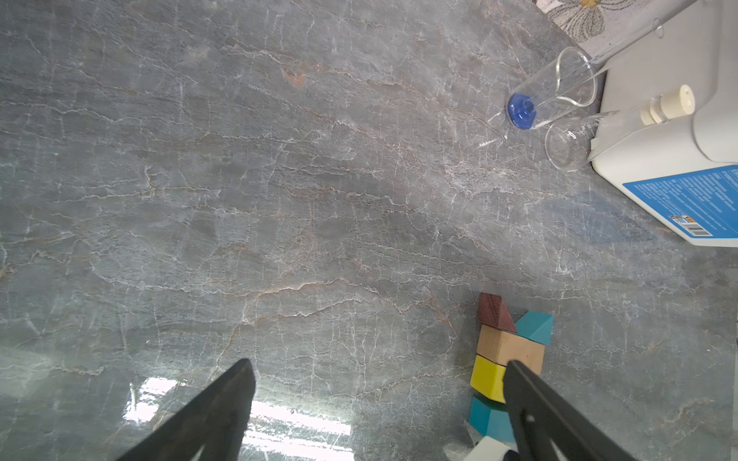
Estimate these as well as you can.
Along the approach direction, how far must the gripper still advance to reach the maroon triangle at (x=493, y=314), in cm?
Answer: Around 13.0 cm.
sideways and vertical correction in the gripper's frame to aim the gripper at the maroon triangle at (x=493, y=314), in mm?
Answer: Right: 117 mm, then down: 99 mm.
